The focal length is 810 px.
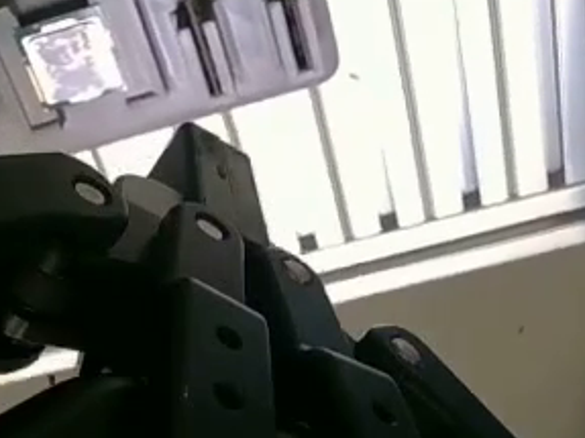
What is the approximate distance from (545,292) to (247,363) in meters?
1.316

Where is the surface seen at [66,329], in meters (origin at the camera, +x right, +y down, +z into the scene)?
(-0.030, 0.015, 0.104)

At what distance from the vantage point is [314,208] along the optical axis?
390 millimetres

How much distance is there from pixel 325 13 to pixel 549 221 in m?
0.161

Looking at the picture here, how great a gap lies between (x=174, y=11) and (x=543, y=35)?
0.158 meters

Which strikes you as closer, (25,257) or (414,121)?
(25,257)

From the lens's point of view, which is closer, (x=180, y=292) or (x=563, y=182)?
(x=180, y=292)

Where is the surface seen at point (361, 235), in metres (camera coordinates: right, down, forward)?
(0.032, 0.008, 0.402)

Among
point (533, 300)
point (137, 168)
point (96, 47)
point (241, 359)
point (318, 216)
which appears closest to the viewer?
point (241, 359)

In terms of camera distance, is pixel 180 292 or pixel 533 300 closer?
pixel 180 292

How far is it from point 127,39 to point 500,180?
0.188m

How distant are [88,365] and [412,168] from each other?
295 millimetres

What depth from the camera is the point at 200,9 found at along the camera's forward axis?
317 mm

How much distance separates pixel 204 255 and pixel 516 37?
28.0 cm

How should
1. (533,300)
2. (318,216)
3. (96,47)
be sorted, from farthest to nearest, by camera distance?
(533,300) → (318,216) → (96,47)

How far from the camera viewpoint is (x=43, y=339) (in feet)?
0.335

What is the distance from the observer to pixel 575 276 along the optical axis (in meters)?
1.328

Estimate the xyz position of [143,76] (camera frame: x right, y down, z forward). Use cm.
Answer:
(-6.1, -5.8, 32.4)

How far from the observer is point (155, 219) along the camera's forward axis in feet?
0.400

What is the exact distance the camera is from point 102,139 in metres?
0.345

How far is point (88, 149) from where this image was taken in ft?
1.153

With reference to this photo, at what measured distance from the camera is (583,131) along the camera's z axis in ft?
1.264

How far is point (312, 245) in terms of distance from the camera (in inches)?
15.80
